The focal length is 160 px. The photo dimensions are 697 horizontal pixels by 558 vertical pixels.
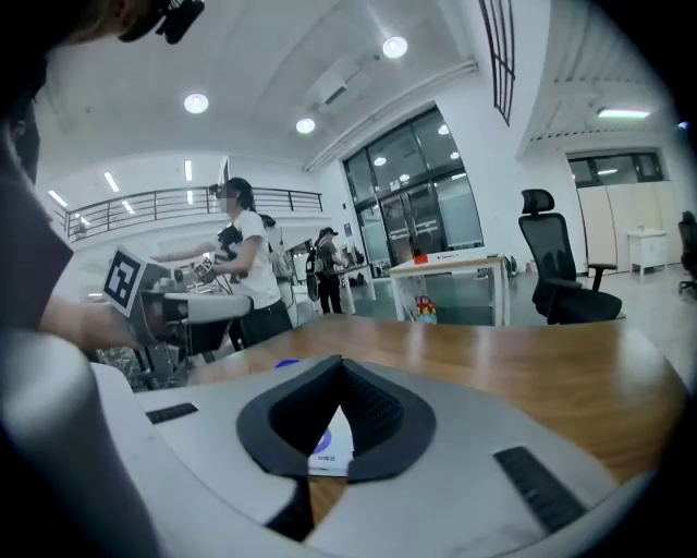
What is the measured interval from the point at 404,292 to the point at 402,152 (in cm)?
429.1

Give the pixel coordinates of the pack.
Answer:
[330,443]

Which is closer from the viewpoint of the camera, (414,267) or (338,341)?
(338,341)

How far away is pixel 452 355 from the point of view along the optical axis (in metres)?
0.280

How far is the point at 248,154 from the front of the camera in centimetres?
381.0

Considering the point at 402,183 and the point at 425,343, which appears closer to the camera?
the point at 425,343

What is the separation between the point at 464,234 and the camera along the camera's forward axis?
337.5 centimetres

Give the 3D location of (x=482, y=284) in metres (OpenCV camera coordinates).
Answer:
(2.613, 0.140, 2.579)

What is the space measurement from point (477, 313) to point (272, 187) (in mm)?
5919

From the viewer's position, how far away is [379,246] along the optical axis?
5080mm

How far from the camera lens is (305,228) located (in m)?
5.220

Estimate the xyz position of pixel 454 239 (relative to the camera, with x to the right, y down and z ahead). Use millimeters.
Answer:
(2698, -948, 3560)

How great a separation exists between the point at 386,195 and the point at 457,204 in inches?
78.78

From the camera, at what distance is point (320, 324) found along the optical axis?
65.1 centimetres

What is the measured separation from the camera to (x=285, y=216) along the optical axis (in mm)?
4607

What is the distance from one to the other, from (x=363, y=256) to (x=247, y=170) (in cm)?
452.8

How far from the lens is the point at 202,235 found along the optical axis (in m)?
3.151
